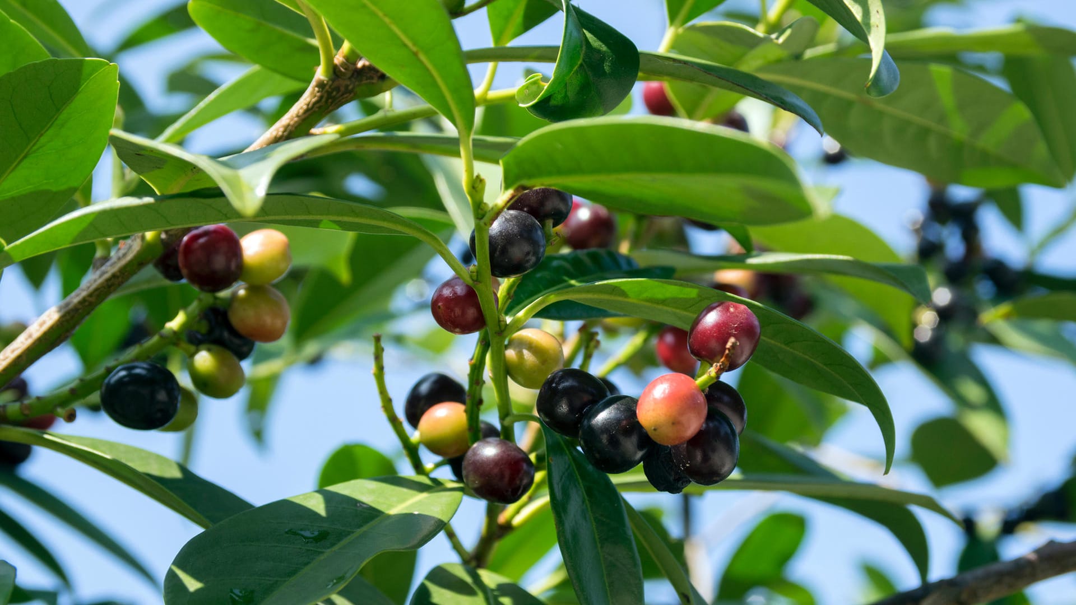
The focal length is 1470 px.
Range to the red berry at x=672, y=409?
Approx. 0.21 meters.

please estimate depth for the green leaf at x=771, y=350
Approx. 0.24 meters.

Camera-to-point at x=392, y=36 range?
Approx. 0.20 meters.

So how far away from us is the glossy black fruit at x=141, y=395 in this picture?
Approx. 0.25 meters.

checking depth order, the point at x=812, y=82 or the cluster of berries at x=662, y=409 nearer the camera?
The cluster of berries at x=662, y=409.

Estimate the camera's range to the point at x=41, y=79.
Approx. 0.22 meters.

